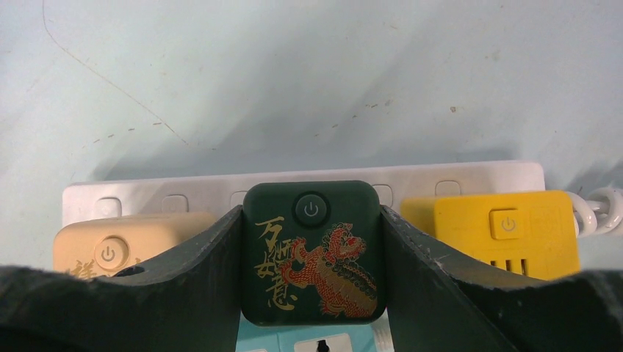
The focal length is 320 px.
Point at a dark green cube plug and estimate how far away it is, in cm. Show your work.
Location: (311, 253)
Opposite edges: (311, 181), (314, 324)
Size in pixels = √((314 − 311)² + (324 − 181)²) = 143 px
Physical size ≈ 5.4 cm
Distance = focal length × physical size ÷ size in pixels = 320 × 5.4 ÷ 143 = 12.1 cm
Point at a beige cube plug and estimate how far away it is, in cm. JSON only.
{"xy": [125, 246], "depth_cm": 13.2}
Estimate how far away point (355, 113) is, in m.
0.23
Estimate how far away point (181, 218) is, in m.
0.15
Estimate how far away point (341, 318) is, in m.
0.12
